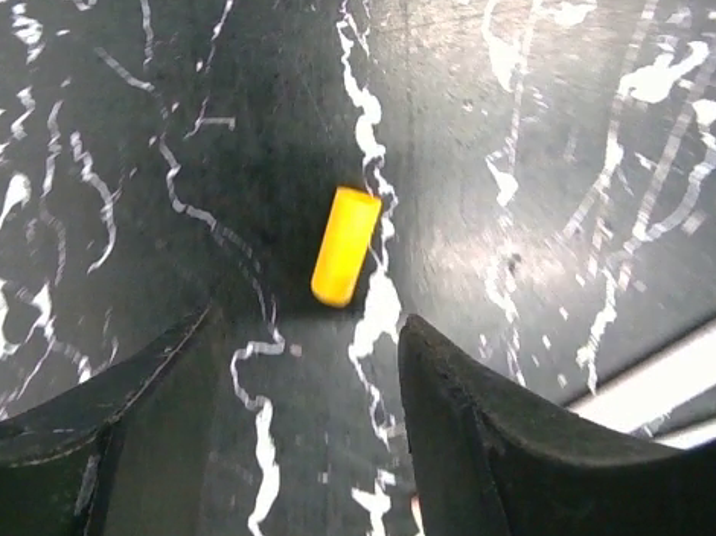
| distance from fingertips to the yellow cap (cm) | 3.3 |
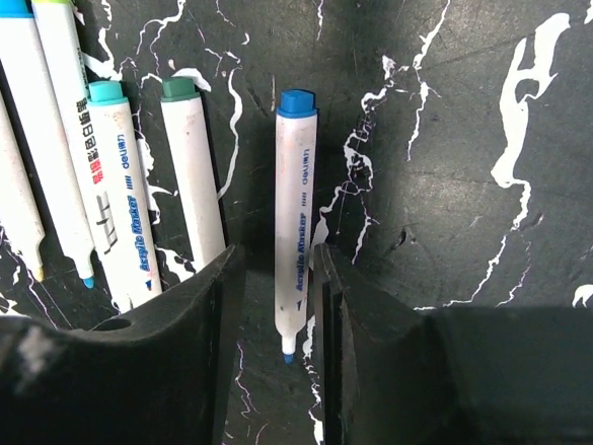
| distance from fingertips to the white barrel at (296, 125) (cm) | 5.0 |
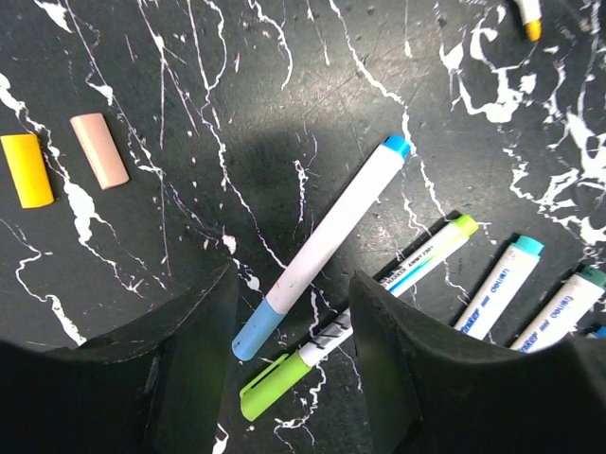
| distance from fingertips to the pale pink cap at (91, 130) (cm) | 10.1 |
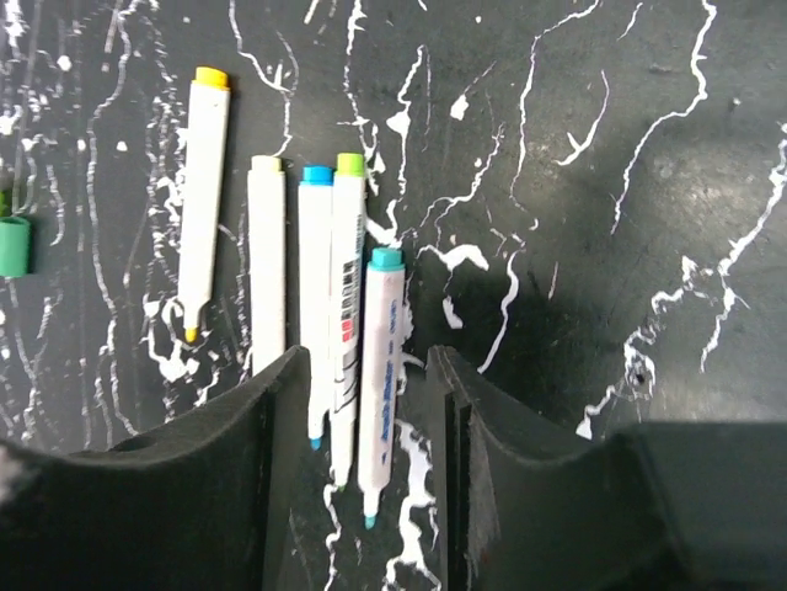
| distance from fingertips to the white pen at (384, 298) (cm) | 2.7 |
